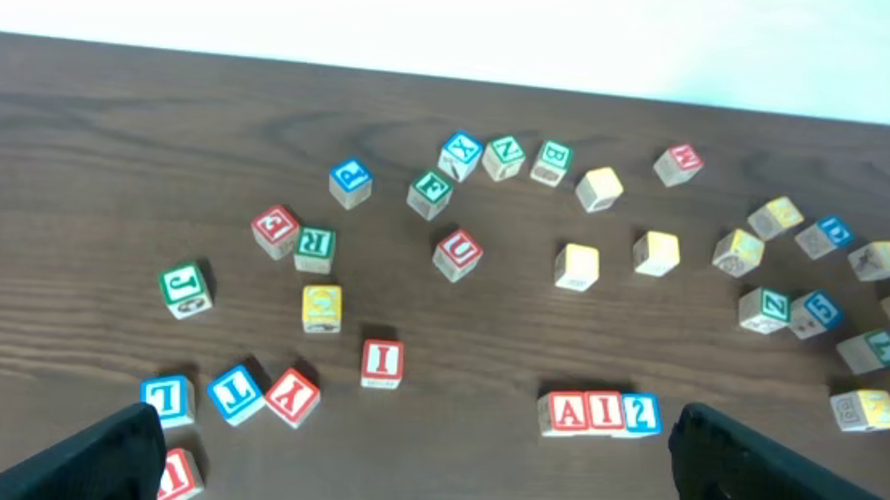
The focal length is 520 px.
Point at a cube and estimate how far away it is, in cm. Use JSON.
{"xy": [865, 407], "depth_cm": 44.2}
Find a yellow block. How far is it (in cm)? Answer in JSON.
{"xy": [322, 296], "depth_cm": 42.1}
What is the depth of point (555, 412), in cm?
40.5
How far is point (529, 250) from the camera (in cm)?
50.3
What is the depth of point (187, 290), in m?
0.41
